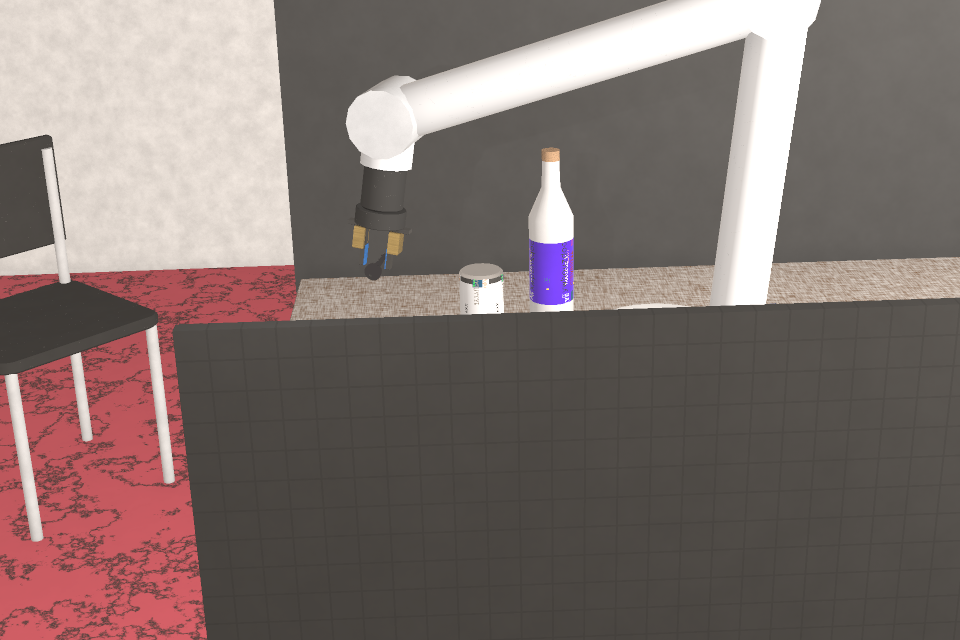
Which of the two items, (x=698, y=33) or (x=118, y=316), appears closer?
(x=698, y=33)

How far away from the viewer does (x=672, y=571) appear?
1.563m

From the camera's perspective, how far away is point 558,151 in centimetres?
226.2

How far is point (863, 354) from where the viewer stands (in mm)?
1473

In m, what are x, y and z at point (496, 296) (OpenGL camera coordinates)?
(0.028, 0.039, -2.283)

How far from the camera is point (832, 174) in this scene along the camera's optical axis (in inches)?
100.97

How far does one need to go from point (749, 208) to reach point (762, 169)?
55mm

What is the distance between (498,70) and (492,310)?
549 mm

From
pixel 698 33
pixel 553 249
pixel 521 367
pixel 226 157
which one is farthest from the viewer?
pixel 226 157

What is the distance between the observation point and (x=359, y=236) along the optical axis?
78.46 inches

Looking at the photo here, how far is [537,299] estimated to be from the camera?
7.663 ft

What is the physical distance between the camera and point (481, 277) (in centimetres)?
226.3

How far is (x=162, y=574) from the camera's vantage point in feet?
10.175

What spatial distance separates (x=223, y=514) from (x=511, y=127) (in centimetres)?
119.6

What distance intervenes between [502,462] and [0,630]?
1.819 metres

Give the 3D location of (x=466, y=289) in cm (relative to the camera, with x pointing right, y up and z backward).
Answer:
(-2.3, 5.1, -227.8)

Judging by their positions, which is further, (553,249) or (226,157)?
(226,157)
